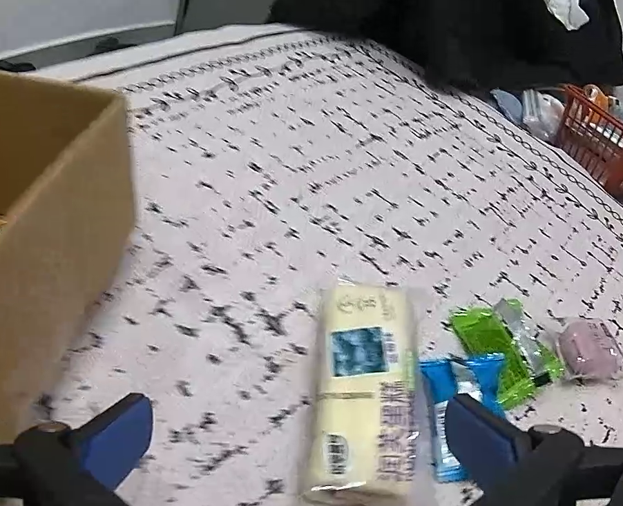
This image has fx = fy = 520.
- If I drew a straight line from the box at 43,259 to the green pack at 503,346, how long would it be?
- approximately 0.225 meters
- Which is farther out, the box at 43,259 or the green pack at 503,346?
- the green pack
- How far away does the patterned cloth at 306,177 sit from the point where this was shot?
- approximately 0.360 meters
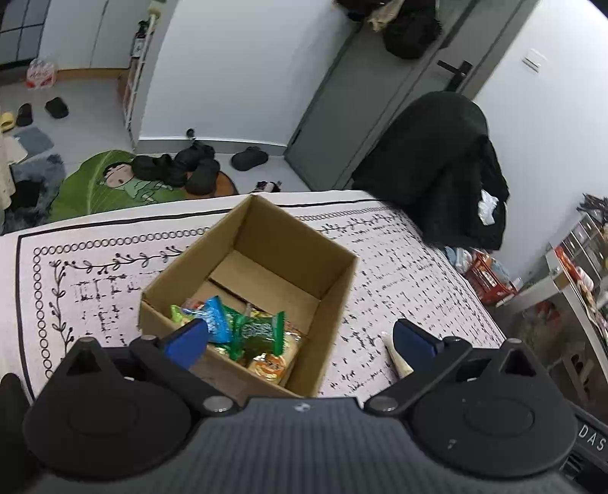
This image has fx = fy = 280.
- If I drew a straight line from the black coat at 437,167 to the green mat at 125,182, how long would it be?
- approximately 1.110 meters
- Which is farther out, the open cardboard box at 266,262 or the cloth-covered table at 399,266?
- the cloth-covered table
- How far away does the green mat at 125,182 sit from the point where this was shot?
- approximately 0.972 meters
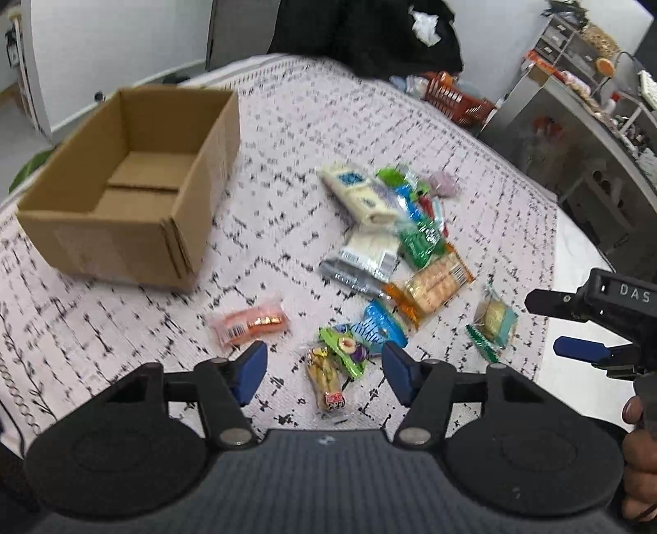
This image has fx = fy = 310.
- If I drew a straight line from the yellow snack at 327,382 to point 459,138, how long would it be?
- approximately 0.531 meters
- Which is farther out, point 459,138 or the yellow snack at 327,382?
- point 459,138
- How far away does point 104,249 sit from the point where this was shot?
- approximately 0.177 meters
